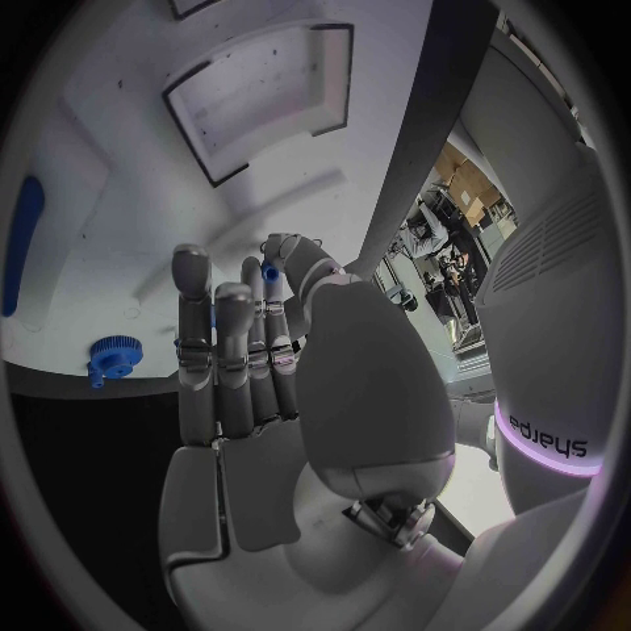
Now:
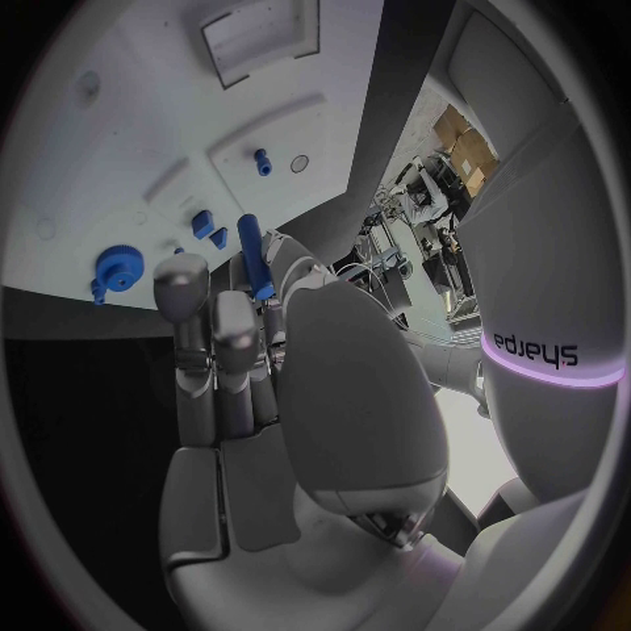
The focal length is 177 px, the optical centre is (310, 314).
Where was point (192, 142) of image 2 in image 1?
[183, 238]
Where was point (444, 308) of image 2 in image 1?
[450, 338]
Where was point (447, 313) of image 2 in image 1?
[453, 344]
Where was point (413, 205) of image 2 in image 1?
[414, 240]
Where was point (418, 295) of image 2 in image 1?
[423, 328]
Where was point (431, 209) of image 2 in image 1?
[432, 242]
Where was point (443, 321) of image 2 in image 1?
[449, 351]
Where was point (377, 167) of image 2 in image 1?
[390, 230]
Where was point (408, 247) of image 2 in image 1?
[411, 283]
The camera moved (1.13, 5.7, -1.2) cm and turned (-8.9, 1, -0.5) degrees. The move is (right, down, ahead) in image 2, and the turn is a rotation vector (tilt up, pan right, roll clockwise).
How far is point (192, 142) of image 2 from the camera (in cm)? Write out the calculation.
Match in image 1: (183, 238)
Lens distortion: too large to triangulate
Depth ≈ 9.7 cm
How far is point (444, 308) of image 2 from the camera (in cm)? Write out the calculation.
Match in image 1: (450, 338)
Lens distortion: too large to triangulate
Depth ≈ 308.9 cm
